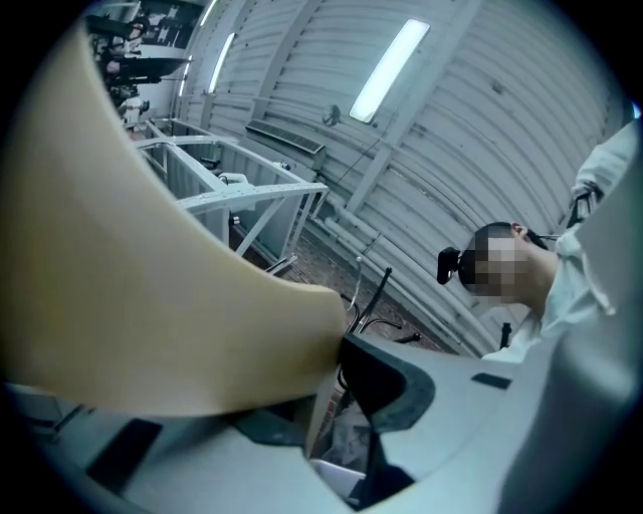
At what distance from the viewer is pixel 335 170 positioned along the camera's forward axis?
1.591m

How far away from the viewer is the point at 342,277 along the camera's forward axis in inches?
53.87

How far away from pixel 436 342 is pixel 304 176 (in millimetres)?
2237

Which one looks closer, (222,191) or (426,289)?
(222,191)

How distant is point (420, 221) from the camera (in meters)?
1.374

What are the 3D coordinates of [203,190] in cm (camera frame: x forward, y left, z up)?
(46.6, 46.1, 26.8)

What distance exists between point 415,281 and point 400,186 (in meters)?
0.954

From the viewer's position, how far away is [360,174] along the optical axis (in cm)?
148.4

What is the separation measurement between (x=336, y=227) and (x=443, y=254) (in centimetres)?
115.9

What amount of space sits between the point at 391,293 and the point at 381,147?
4.627ft

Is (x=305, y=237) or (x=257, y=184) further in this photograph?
(x=305, y=237)

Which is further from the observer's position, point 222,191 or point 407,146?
point 407,146

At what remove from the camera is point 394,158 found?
123.7cm

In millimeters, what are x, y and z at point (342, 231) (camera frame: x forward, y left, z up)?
(1416, -177, 267)

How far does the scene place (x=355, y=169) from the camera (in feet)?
4.863

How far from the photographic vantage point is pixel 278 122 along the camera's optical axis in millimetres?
1617

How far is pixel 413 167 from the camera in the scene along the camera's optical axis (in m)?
1.189

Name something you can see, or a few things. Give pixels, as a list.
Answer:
- pale hanger [151, 282]
